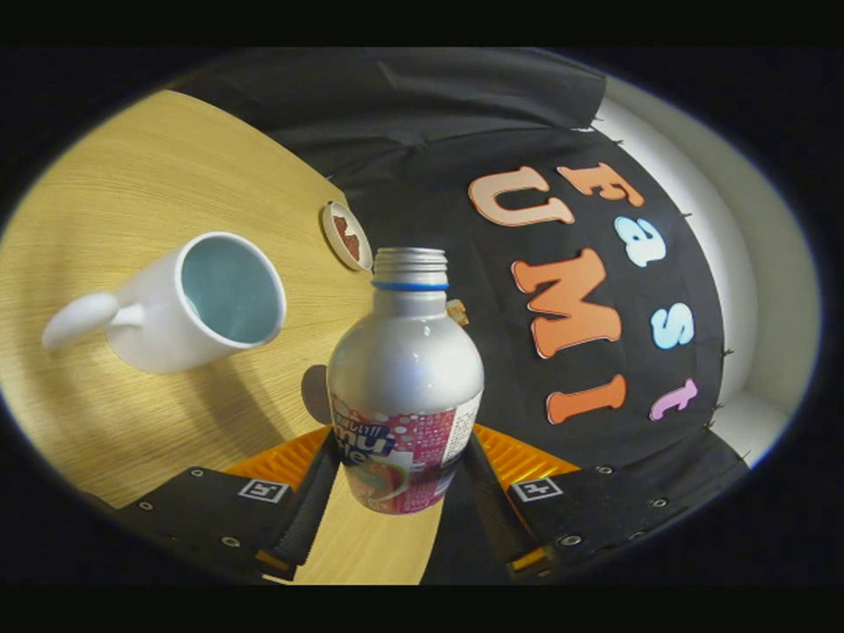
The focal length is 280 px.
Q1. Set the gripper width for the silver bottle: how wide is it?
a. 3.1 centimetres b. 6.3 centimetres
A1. b

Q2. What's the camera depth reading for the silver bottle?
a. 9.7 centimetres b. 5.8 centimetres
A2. a

